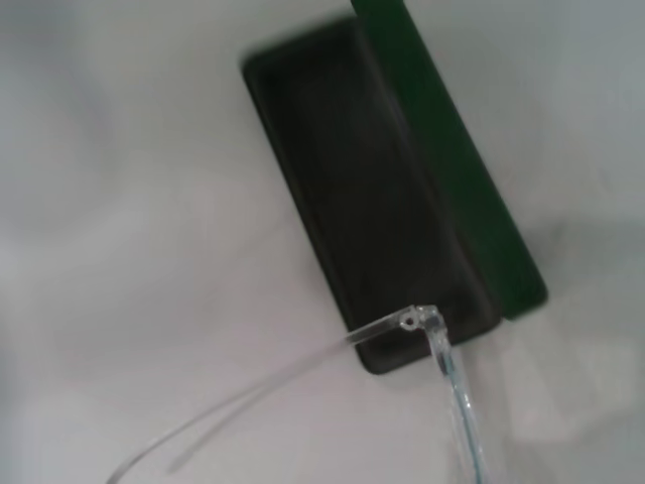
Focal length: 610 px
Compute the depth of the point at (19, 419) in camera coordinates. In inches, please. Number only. 10.5
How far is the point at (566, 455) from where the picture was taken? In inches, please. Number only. 9.8
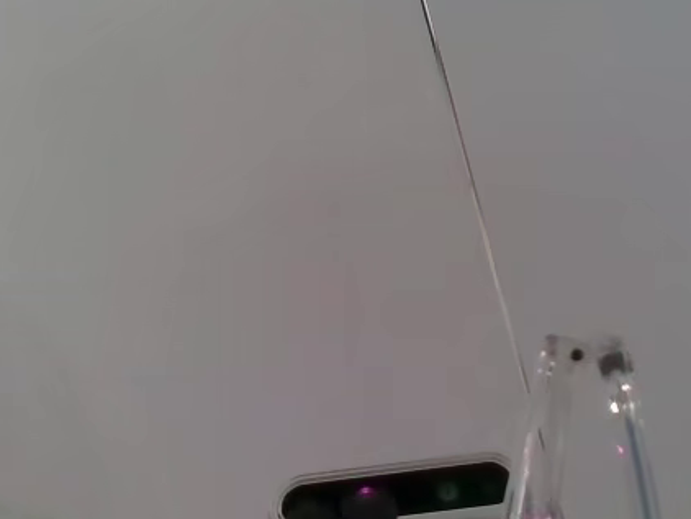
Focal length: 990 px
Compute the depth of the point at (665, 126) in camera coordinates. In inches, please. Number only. 28.1
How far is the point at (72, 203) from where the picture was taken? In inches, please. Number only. 30.2
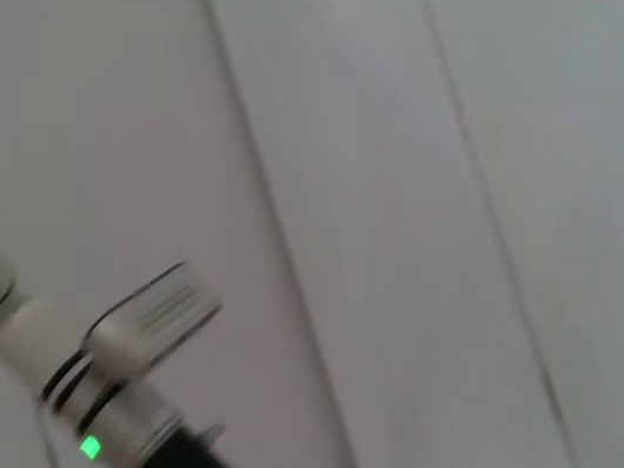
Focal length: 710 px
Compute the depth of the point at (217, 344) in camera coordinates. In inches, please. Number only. 36.7
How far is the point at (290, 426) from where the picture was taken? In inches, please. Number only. 37.7
